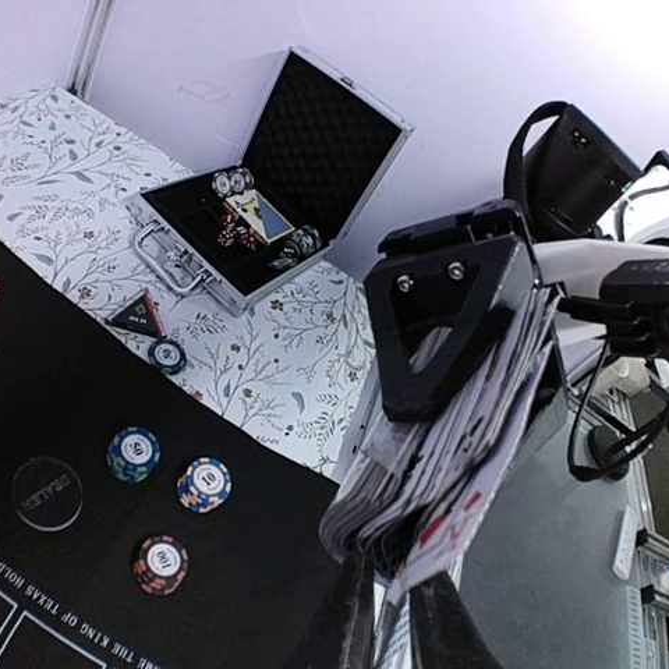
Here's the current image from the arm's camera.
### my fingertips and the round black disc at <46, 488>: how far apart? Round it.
34 cm.

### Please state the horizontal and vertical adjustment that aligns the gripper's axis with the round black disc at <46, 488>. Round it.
Left by 27 cm, down by 15 cm.

